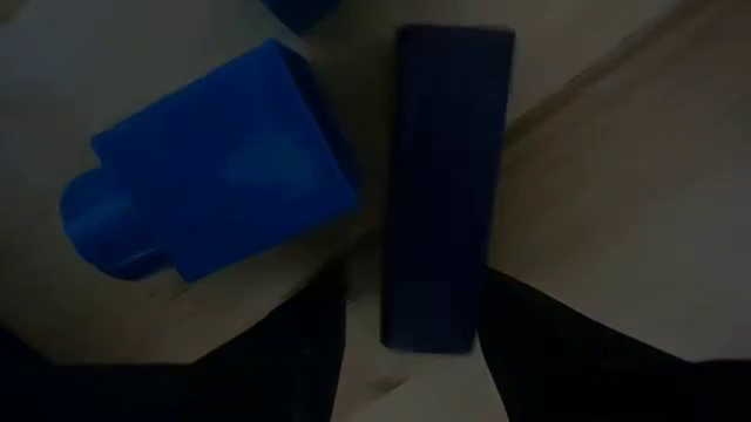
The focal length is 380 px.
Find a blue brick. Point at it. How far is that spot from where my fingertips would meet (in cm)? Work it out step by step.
Where the fingertips would meet: at (413, 280), depth ≈ 11.0 cm
Blue brick: at (224, 165), depth ≈ 6.4 cm
Ahead = object depth - fingertip depth = 6.4 - 11.0 = -4.6 cm
Right of the fingertips ≈ -3.6 cm
Down from the fingertips ≈ -2.7 cm
Straight-line distance = √(ahead² + right² + down²) = √((-4.6)² + (-3.6)² + (-2.7)²) = 6.4 cm
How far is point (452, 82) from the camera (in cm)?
7.2
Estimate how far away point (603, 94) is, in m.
0.09
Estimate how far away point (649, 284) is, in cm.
10.7
